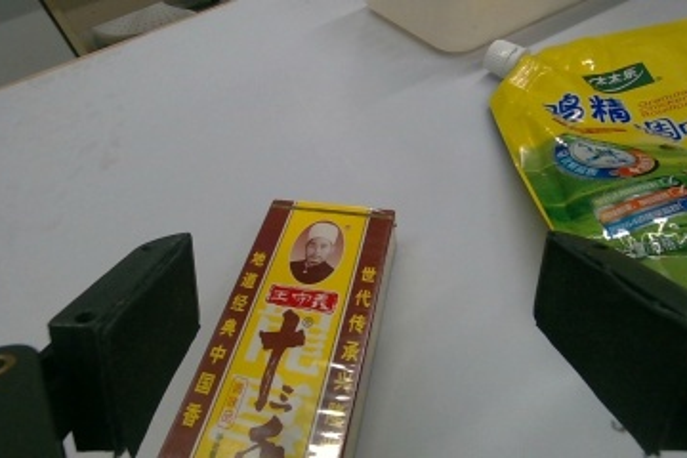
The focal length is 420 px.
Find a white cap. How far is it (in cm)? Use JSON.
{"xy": [502, 54], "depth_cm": 25.6}
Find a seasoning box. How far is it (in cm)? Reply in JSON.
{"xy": [273, 403], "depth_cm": 13.7}
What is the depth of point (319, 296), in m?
0.161
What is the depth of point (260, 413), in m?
0.136
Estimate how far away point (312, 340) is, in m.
0.150
